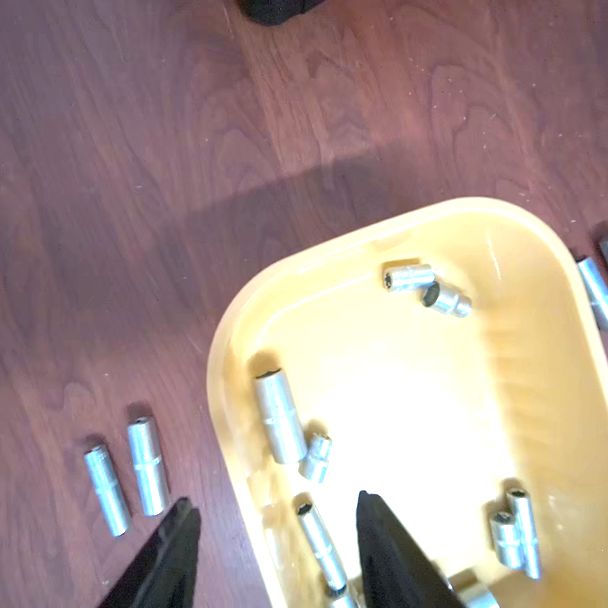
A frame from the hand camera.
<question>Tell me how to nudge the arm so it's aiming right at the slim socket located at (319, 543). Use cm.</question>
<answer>2.1 centimeters to the right and 11.3 centimeters down</answer>
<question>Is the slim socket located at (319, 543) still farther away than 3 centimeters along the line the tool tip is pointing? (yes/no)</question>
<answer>yes</answer>
